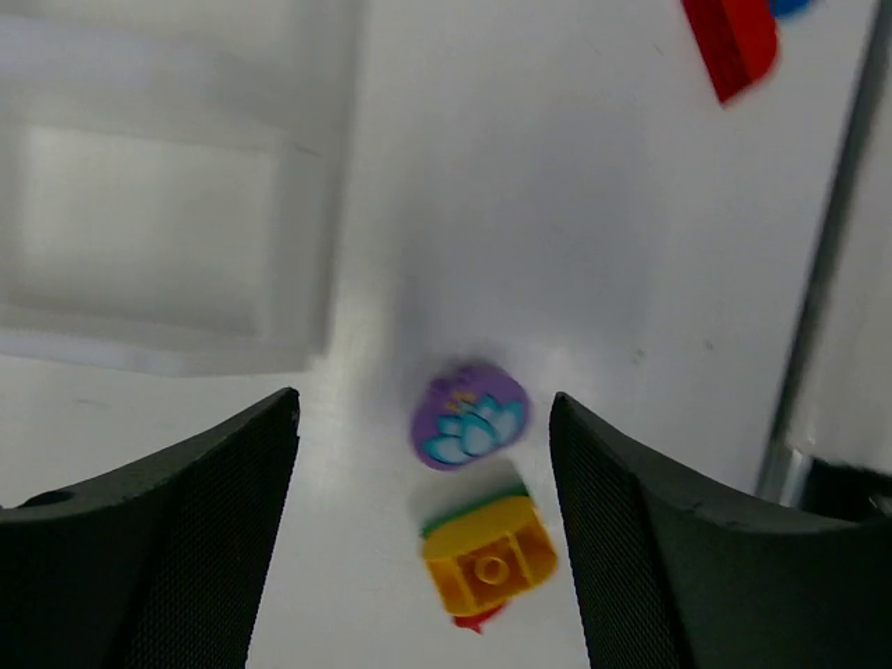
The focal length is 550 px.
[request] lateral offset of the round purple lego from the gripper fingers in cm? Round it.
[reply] 2cm right to line up with the round purple lego.
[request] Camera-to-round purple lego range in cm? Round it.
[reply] Approximately 27cm.
